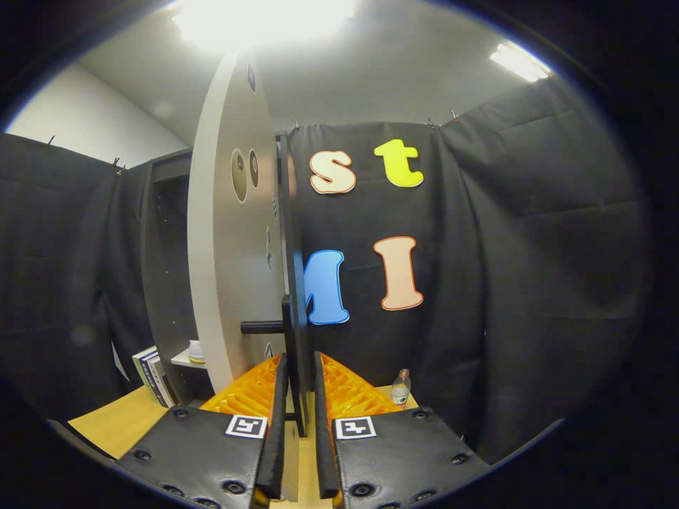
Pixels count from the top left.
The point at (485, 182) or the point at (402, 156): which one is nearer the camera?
Going with the point at (485, 182).
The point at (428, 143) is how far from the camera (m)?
The camera is 0.941 meters from the point at (428, 143).
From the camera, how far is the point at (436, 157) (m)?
Estimated at 0.924 meters.
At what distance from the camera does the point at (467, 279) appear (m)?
Approximately 0.841 meters.
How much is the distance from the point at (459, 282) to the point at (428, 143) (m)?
About 0.742 meters.
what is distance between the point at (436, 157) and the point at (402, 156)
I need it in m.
0.165 meters
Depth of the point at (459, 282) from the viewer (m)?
0.852 meters or so.
